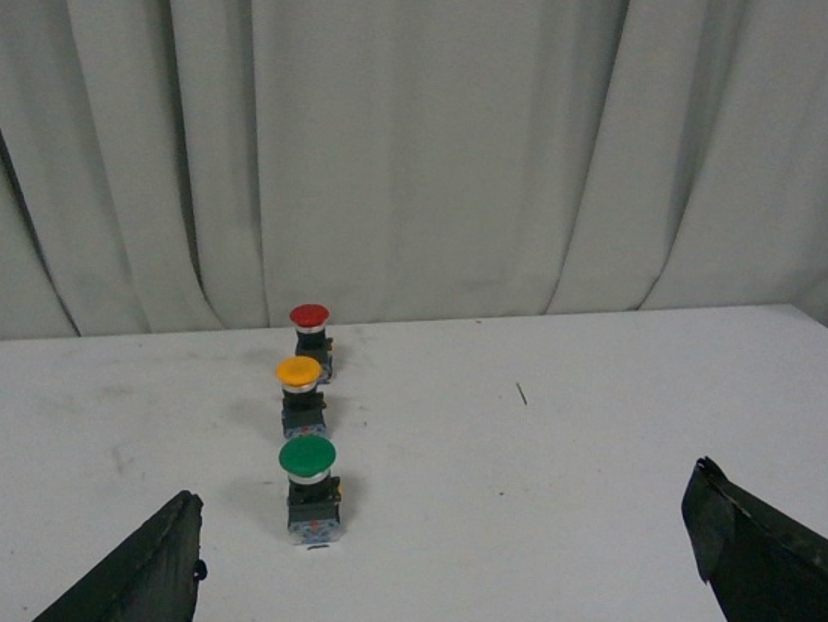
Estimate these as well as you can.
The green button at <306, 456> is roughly 4 cm across.
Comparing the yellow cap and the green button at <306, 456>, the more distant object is the yellow cap.
